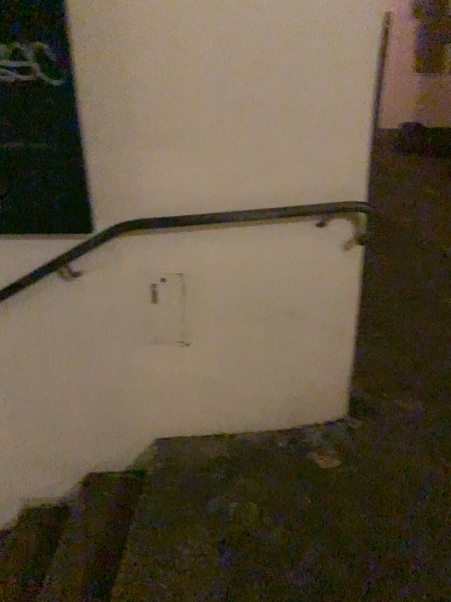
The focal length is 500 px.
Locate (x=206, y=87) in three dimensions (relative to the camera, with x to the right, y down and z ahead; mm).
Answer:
(-51, -596, 1435)

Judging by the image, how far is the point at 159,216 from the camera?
1.60 metres

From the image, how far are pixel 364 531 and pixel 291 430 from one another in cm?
50

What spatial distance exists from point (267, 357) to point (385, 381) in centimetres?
63

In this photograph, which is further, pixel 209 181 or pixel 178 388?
pixel 178 388

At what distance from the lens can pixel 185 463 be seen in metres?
1.82

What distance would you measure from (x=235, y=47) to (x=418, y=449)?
1452 mm

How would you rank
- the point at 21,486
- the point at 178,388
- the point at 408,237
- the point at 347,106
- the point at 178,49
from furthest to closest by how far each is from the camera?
1. the point at 408,237
2. the point at 21,486
3. the point at 178,388
4. the point at 347,106
5. the point at 178,49

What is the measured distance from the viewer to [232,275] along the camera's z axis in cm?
169

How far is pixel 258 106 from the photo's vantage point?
1.46 m

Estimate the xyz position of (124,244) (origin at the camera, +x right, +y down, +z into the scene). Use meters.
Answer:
(-0.33, -0.16, 1.64)

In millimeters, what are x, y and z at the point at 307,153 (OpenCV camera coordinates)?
(256, -436, 1536)

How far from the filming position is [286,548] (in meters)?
1.47

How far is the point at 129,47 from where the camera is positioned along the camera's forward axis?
1.39m

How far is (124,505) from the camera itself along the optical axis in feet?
5.92

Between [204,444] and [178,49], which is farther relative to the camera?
[204,444]

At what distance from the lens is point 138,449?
6.46 feet

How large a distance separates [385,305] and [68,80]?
2073 mm

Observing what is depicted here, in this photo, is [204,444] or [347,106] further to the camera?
[204,444]

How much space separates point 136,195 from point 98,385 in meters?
0.74

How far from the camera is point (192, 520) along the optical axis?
1591 millimetres

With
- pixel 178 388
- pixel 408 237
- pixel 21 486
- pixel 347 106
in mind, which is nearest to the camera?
pixel 347 106

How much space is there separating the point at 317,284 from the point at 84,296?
0.80 metres
